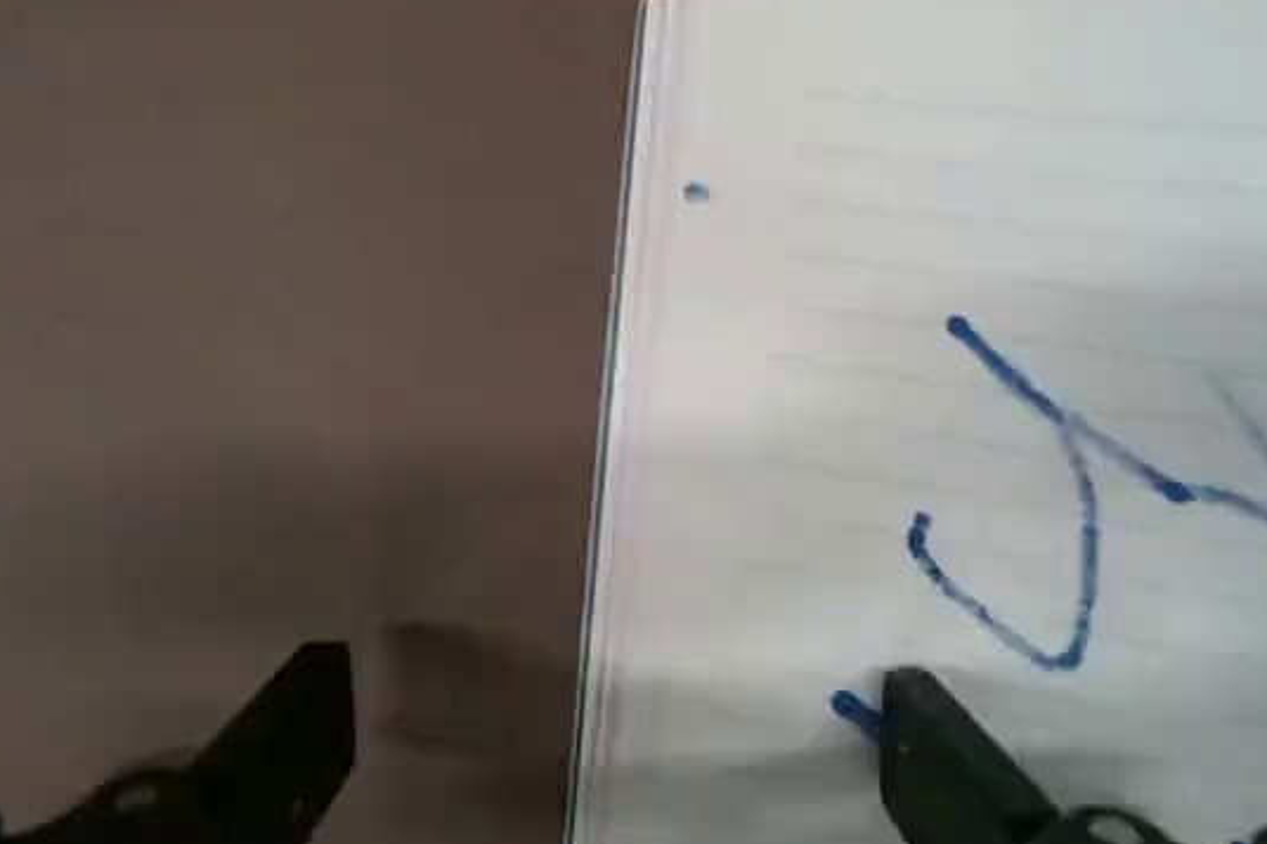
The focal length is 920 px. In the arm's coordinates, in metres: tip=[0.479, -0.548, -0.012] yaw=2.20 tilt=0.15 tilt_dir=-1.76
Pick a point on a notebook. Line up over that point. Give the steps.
Notebook: at (1019, 339)
Spot straight below the gripper: (627, 660)
Gap right in the picture ≈ 0.061 m
Gap up in the picture ≈ 0.055 m
Picture right, in the arm's axes = (cos(yaw), sin(yaw)) = (cos(2.20), sin(2.20)) = (-0.589, 0.808)
Picture up, in the arm's axes = (-sin(yaw), cos(yaw)) = (-0.808, -0.589)
Move = gap right × picture right + gap up × picture up = 0.061 × (-0.589, 0.808) + 0.055 × (-0.808, -0.589) = (-0.080, 0.017) m
Goal = tip + move = (0.479, -0.548) + (-0.080, 0.017) = (0.399, -0.531) m
Length of the move = √((-0.080)² + 0.017²) = 0.082 m
Lined up before moving (within 0.02 m)? 0.082 ≥ 0.02, so no
